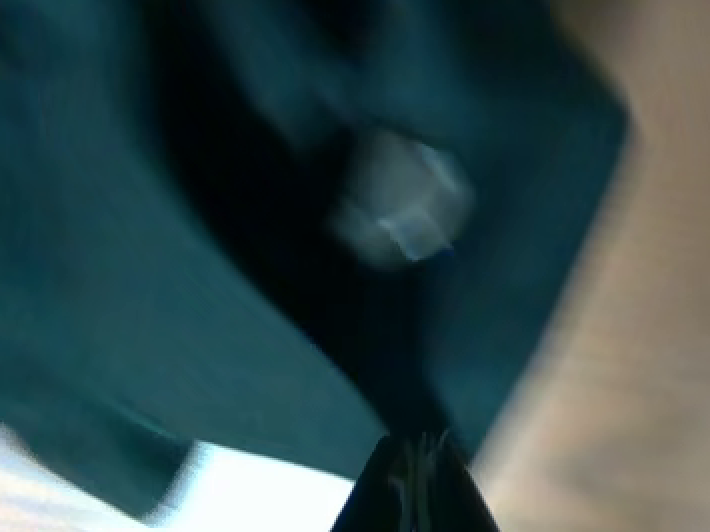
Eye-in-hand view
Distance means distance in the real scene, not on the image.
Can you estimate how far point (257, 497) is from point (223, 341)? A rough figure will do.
approximately 84 mm
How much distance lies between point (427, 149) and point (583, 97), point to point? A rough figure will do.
approximately 50 mm
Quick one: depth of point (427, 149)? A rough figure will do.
approximately 202 mm
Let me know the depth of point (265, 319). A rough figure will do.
approximately 222 mm
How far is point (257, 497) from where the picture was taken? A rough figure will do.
approximately 274 mm
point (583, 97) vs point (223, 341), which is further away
point (223, 341)
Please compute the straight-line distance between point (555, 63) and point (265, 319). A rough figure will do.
approximately 124 mm
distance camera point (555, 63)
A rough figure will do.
approximately 188 mm
